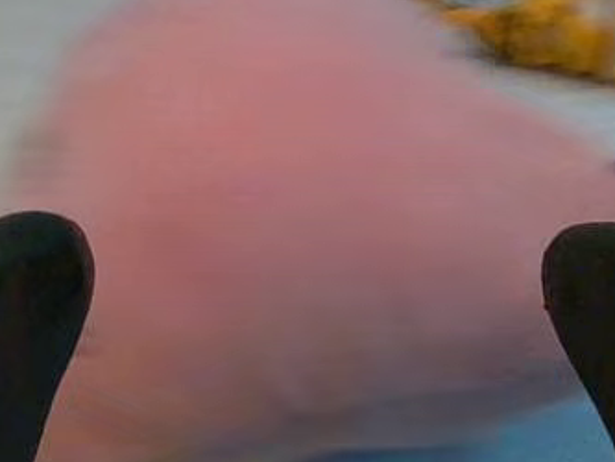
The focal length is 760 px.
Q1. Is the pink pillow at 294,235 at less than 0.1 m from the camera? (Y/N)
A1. N.

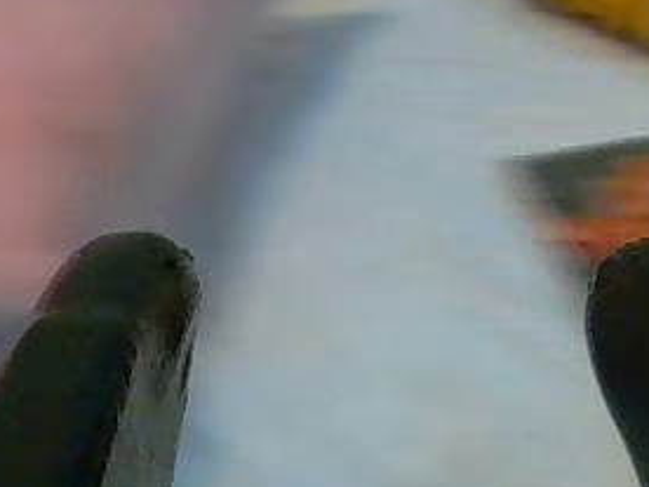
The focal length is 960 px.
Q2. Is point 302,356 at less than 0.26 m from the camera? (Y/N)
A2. N.

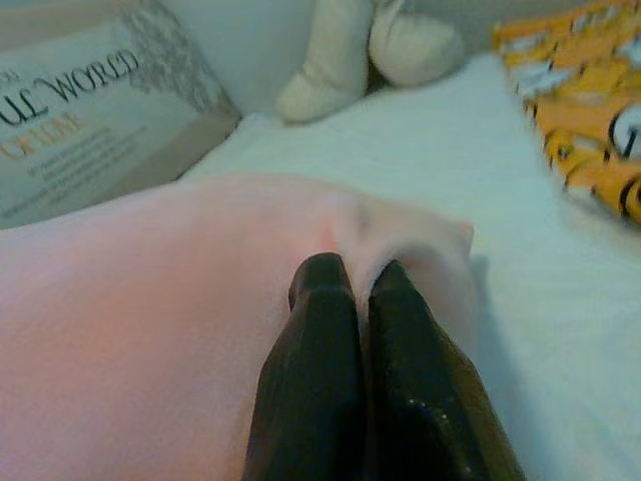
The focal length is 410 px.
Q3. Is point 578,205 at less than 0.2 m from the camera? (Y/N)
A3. N.

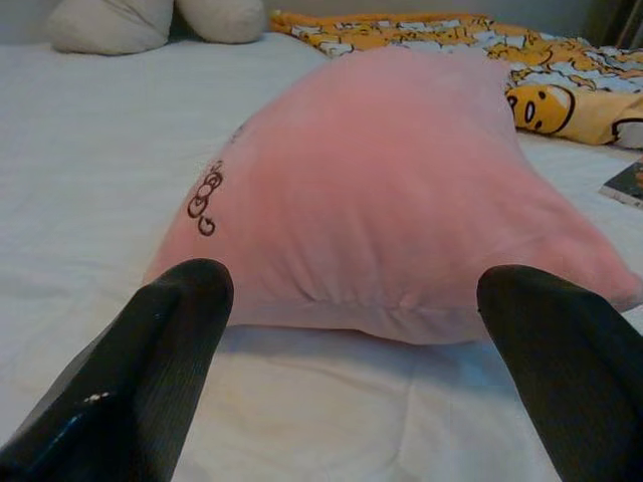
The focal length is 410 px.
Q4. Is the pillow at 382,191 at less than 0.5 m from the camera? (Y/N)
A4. Y.

